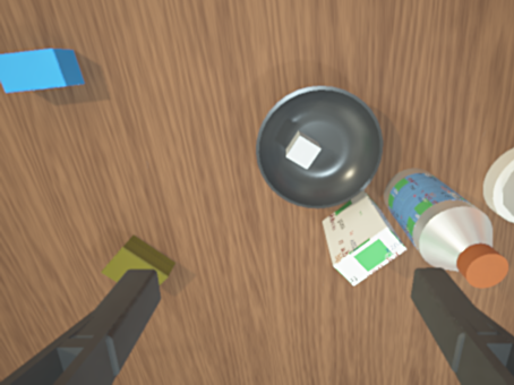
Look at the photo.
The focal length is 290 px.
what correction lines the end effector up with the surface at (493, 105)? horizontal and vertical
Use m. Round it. Right by 0.21 m / up by 0.03 m.
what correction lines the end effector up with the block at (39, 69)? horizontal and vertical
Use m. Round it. Left by 0.22 m / up by 0.07 m.
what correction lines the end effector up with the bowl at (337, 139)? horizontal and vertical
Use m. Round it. Right by 0.05 m / up by 0.00 m.
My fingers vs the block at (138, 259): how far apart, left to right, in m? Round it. Left by 0.17 m.
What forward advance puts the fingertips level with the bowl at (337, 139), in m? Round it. About 0.22 m.
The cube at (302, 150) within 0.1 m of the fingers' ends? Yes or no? No.
